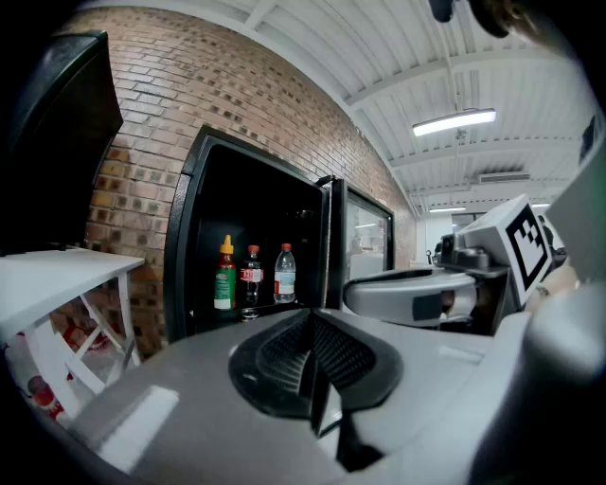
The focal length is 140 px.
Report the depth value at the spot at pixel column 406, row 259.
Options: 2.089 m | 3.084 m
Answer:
3.084 m
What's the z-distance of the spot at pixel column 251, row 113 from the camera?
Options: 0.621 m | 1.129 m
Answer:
0.621 m
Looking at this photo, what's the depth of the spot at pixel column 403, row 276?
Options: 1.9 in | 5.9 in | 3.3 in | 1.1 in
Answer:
5.9 in
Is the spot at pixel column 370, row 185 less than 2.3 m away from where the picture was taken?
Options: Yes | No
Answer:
Yes
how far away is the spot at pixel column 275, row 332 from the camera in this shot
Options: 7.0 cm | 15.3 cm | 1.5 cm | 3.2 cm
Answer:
7.0 cm
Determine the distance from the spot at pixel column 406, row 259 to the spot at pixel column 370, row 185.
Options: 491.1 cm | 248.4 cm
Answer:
248.4 cm
